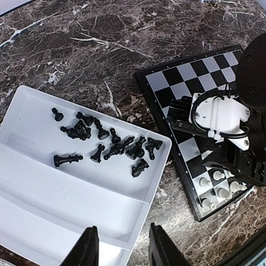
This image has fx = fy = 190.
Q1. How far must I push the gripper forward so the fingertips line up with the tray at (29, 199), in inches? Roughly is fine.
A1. 6 in.

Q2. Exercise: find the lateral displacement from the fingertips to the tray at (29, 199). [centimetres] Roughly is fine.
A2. 15 cm to the left to line up with the tray at (29, 199).

